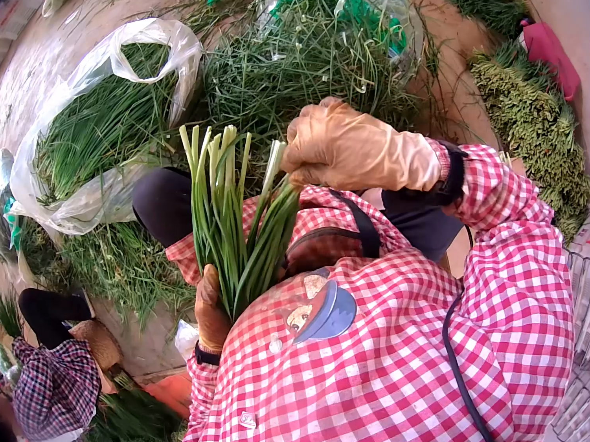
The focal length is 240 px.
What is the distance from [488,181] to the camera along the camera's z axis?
173 mm

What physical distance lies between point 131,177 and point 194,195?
38.3cm

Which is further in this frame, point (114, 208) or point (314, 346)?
point (114, 208)

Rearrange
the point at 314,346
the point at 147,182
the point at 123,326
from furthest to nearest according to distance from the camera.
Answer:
the point at 123,326
the point at 147,182
the point at 314,346

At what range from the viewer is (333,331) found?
0.184 m

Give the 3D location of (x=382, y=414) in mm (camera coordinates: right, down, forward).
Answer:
(386, 891, 796)

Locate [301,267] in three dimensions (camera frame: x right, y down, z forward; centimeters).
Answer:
(0.8, 6.2, 32.3)

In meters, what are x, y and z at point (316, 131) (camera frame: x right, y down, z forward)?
(0.018, -0.078, 0.201)

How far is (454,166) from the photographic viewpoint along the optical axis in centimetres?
18.1

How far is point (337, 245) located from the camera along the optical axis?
327mm

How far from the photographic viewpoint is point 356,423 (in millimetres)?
791

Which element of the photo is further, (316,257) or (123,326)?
(123,326)

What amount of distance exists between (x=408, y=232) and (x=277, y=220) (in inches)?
10.79

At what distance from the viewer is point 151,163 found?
48.2 cm

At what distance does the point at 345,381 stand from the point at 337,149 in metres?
0.177

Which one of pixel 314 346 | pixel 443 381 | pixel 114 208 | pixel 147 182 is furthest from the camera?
pixel 114 208

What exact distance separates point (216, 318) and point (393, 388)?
0.715ft

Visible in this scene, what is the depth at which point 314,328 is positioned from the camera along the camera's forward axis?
0.625 ft

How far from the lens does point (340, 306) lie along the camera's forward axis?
0.203 m

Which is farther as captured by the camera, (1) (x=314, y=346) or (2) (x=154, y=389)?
(2) (x=154, y=389)

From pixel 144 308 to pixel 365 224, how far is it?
36.36 inches

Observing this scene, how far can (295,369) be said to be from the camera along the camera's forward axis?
0.531 feet

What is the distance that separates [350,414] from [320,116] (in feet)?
3.719
